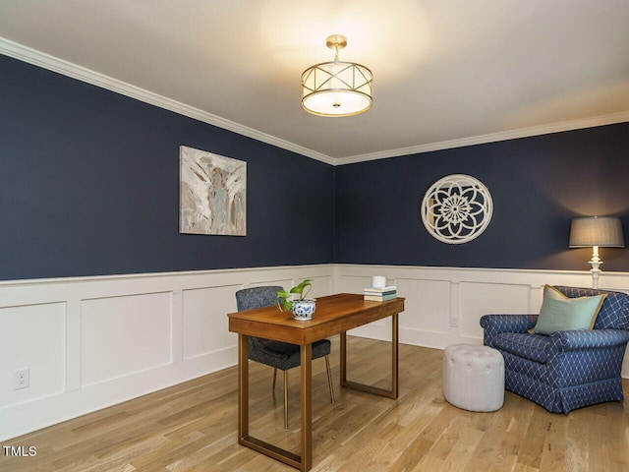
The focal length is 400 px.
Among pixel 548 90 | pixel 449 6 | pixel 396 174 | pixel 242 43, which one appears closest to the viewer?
pixel 449 6

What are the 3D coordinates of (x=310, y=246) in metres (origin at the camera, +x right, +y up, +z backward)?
(-0.06, -0.13, -5.10)

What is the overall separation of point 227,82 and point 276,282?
230 centimetres

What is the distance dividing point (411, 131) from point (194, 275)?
2.65m

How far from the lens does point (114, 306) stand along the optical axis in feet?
9.87

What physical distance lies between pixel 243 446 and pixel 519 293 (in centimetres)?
322

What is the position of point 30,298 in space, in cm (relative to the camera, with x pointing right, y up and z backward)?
(-182, -40, -255)

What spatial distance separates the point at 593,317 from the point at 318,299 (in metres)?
2.16

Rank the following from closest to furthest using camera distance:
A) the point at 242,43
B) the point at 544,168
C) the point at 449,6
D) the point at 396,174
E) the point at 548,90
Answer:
1. the point at 449,6
2. the point at 242,43
3. the point at 548,90
4. the point at 544,168
5. the point at 396,174

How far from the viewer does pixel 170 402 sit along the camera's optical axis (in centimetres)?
301

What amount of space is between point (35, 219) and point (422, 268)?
12.7 ft

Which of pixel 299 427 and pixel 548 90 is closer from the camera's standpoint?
pixel 299 427

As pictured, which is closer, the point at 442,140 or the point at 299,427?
the point at 299,427

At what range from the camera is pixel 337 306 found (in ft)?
9.04

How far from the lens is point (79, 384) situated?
9.10ft

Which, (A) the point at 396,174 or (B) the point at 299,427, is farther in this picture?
(A) the point at 396,174

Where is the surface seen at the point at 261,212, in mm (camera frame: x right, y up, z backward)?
(-573, 252, -4332)

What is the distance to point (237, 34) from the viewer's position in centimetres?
233

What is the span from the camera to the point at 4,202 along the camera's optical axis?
2461 millimetres

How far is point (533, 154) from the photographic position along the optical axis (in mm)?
4152

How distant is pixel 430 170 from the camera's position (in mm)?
4773

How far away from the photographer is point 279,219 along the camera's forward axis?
4602 millimetres

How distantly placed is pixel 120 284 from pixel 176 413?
104 cm
